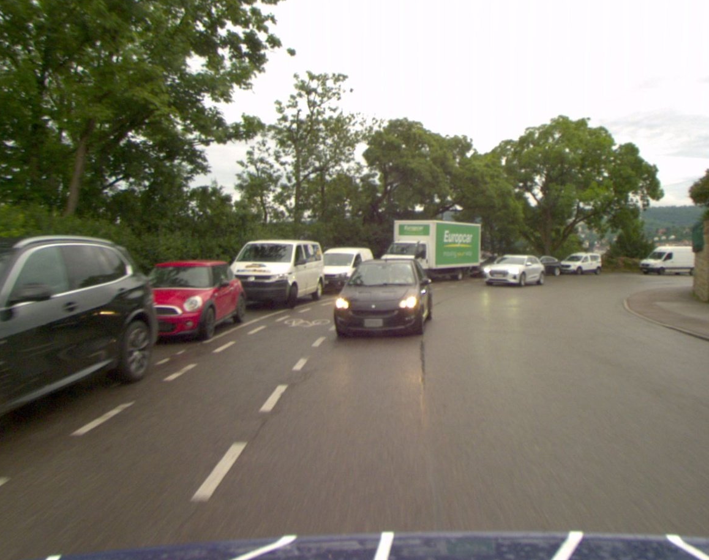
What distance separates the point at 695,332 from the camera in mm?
11243

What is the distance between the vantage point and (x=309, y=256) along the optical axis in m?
17.6

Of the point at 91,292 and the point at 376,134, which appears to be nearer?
the point at 91,292

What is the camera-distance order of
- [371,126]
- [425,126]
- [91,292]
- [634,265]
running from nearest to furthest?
[91,292], [371,126], [425,126], [634,265]

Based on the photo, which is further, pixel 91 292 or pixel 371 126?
pixel 371 126

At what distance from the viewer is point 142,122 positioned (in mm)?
16618

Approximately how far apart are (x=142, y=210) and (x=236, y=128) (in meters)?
3.85

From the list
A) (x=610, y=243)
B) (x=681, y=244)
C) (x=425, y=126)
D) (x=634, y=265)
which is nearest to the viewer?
(x=425, y=126)

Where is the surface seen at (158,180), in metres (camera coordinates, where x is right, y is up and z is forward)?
(-6.11, 3.19, 17.92)

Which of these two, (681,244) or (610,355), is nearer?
(610,355)

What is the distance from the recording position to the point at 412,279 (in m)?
12.5

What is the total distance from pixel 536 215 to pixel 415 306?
45.0 metres

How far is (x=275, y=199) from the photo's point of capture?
30.1 metres

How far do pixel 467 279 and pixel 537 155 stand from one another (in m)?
15.8

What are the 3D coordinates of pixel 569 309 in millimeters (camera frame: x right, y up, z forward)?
(6728, -910, 16927)

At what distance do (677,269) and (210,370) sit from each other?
5056 centimetres

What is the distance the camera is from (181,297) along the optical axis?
1046 centimetres

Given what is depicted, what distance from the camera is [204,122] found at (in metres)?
14.7

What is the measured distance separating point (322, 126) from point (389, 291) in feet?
68.3

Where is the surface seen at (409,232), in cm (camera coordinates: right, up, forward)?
(313, 260, 3010)

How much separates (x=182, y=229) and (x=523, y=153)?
32.4m

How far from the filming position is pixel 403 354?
9.03 m

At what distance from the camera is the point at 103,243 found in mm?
14088
